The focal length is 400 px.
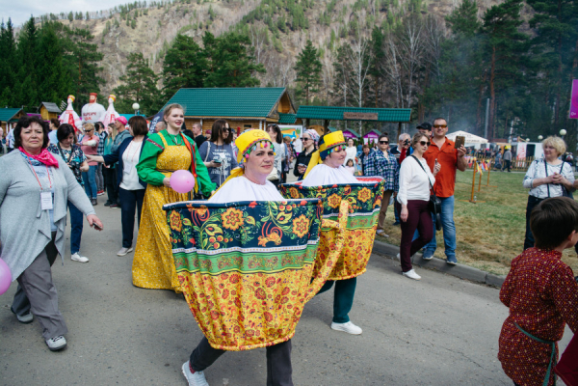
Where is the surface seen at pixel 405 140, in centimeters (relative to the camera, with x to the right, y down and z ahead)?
(246, -111, 848)

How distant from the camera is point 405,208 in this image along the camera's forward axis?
526 cm

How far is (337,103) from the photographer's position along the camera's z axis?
59031mm

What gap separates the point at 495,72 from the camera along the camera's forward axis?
45.7 meters

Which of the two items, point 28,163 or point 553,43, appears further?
point 553,43

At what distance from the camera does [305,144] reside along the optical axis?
7645 mm

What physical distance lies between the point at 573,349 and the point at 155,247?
13.7 feet

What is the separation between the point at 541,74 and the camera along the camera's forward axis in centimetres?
6756

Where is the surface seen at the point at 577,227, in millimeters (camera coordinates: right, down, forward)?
(1503, 178, 2086)

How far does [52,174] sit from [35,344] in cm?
149

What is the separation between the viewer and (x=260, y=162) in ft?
8.78

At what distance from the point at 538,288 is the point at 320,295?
3.00 meters

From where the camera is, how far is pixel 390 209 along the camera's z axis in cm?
1059

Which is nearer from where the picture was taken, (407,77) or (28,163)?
(28,163)

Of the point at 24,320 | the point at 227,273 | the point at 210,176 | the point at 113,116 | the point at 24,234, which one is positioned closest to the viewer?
the point at 227,273

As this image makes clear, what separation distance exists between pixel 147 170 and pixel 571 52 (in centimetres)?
5228

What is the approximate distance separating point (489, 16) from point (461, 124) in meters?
11.9

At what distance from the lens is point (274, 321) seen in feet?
7.42

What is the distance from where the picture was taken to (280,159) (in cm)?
839

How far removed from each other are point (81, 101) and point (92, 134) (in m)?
50.2

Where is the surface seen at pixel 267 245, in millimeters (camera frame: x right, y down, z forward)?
(-118, 286, 2184)

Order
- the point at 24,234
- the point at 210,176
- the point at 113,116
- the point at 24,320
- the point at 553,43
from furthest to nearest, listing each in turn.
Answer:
1. the point at 553,43
2. the point at 113,116
3. the point at 210,176
4. the point at 24,320
5. the point at 24,234

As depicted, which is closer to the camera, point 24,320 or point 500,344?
point 500,344
